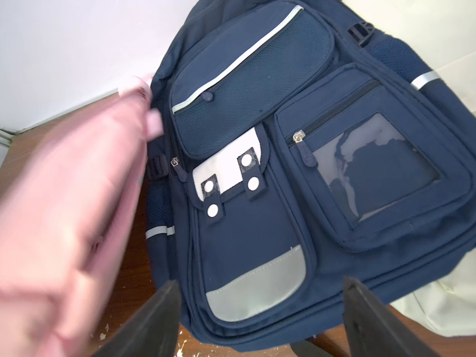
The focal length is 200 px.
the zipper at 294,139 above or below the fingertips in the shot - Above
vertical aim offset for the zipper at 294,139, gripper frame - Up 2.0 centimetres
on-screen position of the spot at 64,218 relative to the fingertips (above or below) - Above
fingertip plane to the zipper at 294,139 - 15.8 centimetres
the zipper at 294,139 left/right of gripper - Right
